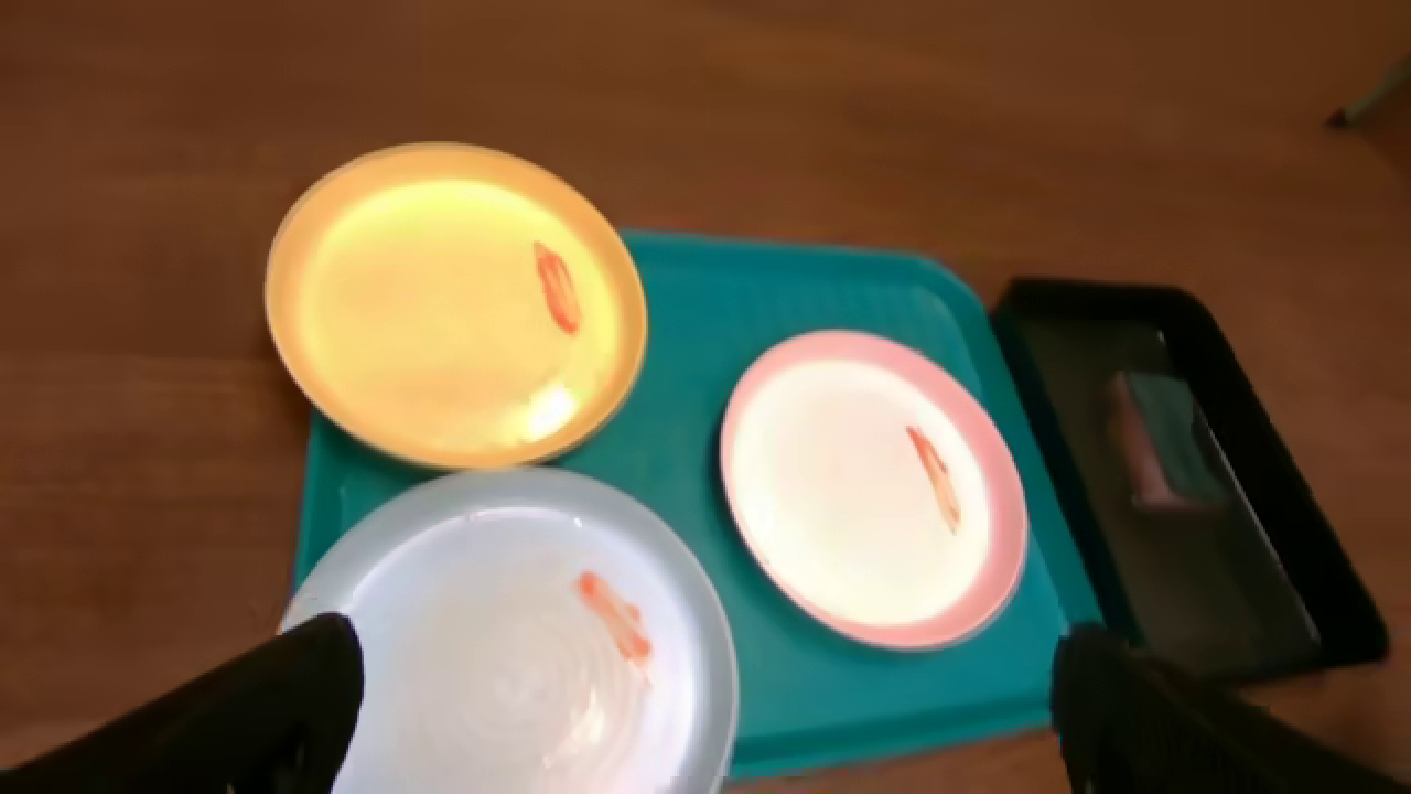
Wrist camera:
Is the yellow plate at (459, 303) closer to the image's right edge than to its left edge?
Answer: no
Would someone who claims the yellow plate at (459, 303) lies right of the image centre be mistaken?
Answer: yes
